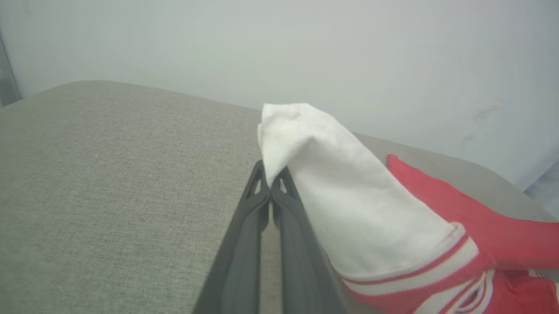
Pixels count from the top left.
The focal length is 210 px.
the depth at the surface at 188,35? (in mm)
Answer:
531 millimetres
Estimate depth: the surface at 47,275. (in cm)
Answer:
14.2 centimetres
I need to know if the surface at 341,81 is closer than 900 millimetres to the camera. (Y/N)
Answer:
Y
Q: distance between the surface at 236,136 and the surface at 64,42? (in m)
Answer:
0.579 metres
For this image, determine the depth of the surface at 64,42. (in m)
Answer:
0.522 metres
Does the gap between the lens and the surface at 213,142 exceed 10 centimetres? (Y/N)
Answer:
Y
